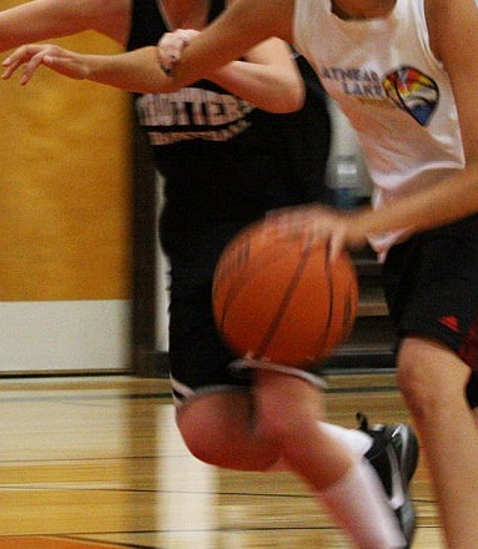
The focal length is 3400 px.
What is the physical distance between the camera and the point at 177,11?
6.70m

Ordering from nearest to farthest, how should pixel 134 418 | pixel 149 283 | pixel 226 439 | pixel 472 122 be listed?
pixel 472 122
pixel 226 439
pixel 134 418
pixel 149 283

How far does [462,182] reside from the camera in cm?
519

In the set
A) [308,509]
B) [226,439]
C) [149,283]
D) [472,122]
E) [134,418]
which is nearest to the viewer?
[472,122]

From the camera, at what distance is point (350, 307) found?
5.29 m

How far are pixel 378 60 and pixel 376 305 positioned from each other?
8.76m

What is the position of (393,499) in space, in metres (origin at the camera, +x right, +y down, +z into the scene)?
(0.30, 0.43, 6.52)

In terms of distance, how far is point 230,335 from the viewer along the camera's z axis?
5424 mm

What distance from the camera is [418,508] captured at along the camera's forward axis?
8.41m

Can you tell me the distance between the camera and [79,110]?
13992 mm

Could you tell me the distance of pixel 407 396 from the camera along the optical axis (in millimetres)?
5304

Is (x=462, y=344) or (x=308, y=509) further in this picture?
(x=308, y=509)

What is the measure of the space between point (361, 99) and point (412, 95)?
0.50ft

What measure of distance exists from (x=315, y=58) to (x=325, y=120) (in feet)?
3.75

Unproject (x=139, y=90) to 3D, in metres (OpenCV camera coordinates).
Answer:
(-0.18, -0.33, 6.11)

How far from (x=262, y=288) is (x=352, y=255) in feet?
28.4

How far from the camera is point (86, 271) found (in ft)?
46.2

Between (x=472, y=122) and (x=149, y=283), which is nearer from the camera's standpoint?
(x=472, y=122)

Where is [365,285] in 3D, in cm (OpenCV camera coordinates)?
(52, 4, 1406)

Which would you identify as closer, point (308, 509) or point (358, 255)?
point (308, 509)

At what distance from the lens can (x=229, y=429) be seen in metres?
6.26

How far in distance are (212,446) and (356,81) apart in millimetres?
1043

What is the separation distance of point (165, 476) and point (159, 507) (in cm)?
98
